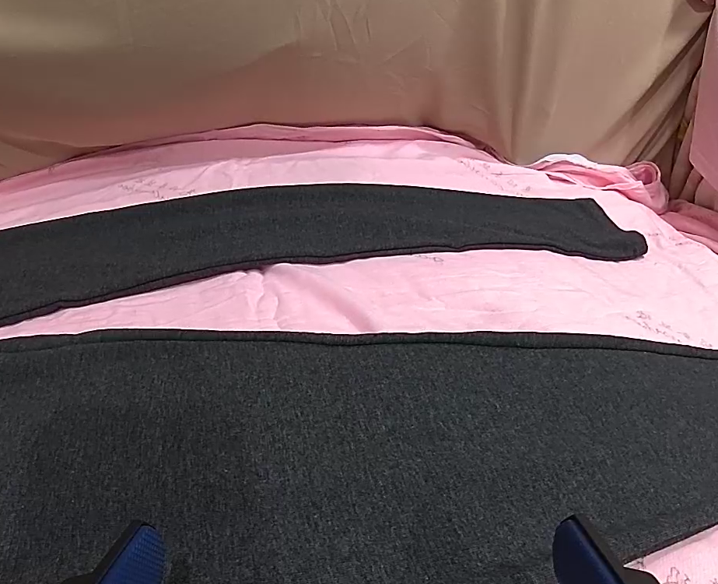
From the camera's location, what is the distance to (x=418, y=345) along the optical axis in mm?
242

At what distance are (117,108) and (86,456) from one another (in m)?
0.441

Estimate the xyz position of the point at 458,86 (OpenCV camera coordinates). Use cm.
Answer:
(11.4, -24.6, 52.5)

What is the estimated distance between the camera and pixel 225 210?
37.8 centimetres

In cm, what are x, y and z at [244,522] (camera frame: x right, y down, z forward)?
(-4.2, 8.1, 15.4)

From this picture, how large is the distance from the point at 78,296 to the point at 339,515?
0.231m

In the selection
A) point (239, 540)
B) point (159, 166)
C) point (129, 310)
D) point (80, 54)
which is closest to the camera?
point (239, 540)

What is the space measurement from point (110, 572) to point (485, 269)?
30.5 centimetres

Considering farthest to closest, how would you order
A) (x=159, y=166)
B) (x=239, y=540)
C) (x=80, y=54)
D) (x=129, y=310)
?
(x=159, y=166) → (x=80, y=54) → (x=129, y=310) → (x=239, y=540)

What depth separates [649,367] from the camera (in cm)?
24.1

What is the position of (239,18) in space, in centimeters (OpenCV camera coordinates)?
(-11.9, -28.7, 42.8)

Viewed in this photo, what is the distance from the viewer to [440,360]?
0.233 m

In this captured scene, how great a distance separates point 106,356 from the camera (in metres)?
0.221

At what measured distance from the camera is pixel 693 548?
0.148m

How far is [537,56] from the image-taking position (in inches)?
19.05

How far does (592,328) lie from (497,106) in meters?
0.350

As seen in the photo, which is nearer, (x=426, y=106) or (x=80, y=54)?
(x=80, y=54)

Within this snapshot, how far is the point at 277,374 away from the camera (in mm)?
218

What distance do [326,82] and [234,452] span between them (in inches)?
17.68

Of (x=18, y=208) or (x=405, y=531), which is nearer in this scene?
(x=405, y=531)

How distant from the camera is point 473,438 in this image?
0.193 metres

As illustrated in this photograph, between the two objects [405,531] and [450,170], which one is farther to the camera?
[450,170]

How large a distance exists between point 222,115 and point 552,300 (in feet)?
1.354
